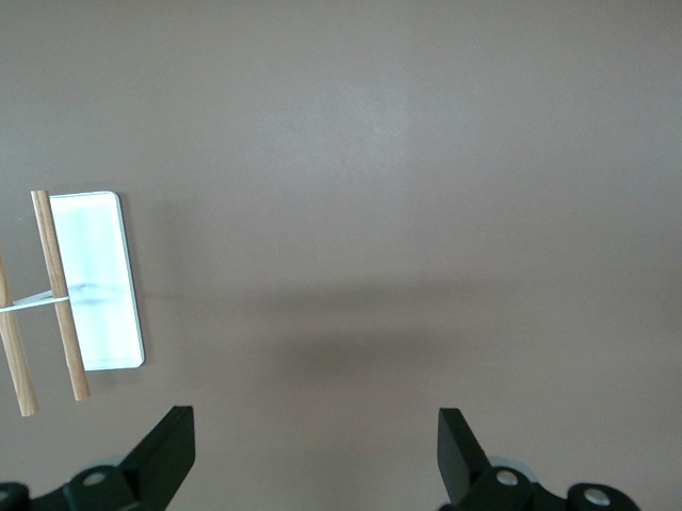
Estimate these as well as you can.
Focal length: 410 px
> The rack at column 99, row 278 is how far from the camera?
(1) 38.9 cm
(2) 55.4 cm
(2) 55.4 cm
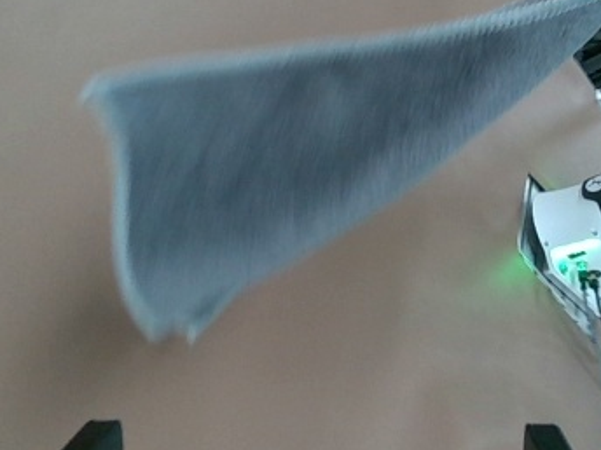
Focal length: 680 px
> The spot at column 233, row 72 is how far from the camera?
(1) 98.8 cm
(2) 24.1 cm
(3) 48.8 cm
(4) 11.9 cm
(2) 24.1 cm
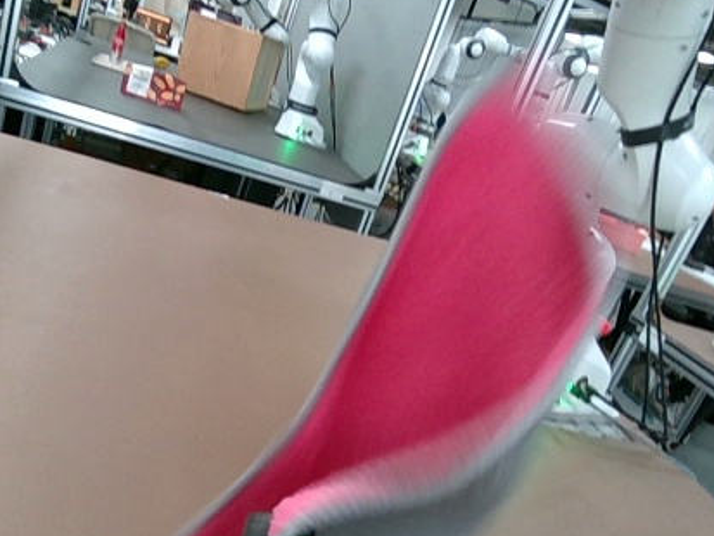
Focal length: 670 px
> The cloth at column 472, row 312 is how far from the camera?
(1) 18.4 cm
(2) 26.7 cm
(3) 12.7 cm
(1) 18.4 cm
